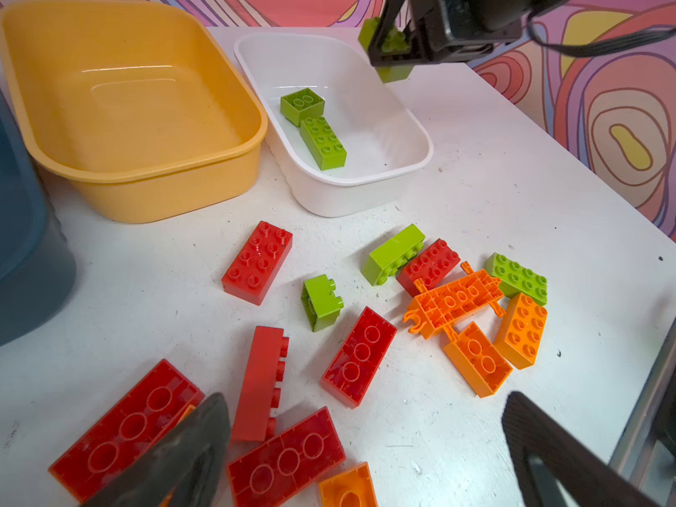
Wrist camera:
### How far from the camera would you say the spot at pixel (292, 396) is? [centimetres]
22 cm

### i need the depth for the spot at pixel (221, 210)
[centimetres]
29 cm

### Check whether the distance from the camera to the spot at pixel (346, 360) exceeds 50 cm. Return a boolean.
false

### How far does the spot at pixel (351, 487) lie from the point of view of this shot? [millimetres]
178 mm

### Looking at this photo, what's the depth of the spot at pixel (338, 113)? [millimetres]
405 mm

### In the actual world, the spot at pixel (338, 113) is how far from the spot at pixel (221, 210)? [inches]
9 in

